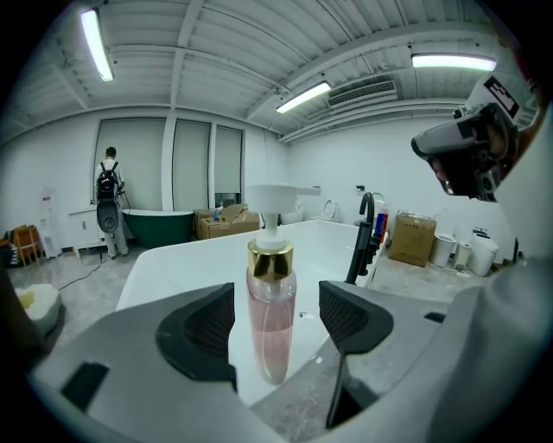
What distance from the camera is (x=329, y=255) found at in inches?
51.61

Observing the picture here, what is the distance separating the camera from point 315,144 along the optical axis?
3.296 m

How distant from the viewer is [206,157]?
2712 millimetres

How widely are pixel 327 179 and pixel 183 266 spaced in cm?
344.0

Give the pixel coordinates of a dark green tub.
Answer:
(155, 226)

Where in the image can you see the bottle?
[270, 320]

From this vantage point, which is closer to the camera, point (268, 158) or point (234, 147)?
point (234, 147)

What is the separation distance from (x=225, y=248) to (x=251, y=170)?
307.6 centimetres

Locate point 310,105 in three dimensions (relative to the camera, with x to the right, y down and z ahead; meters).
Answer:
(0.750, -2.697, 2.404)

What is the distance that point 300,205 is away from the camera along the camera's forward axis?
11.960 feet

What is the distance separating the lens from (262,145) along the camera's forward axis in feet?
11.365

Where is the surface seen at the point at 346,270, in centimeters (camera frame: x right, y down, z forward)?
(67.3, 49.4, 117.0)

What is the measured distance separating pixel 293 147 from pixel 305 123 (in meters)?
0.889

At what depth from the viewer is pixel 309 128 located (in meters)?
2.961

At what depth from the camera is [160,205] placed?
2223 millimetres

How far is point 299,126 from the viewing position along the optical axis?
11.048ft

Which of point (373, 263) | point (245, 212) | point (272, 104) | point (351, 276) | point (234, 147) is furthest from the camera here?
point (234, 147)

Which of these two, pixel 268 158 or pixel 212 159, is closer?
pixel 212 159

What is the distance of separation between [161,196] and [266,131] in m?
3.295
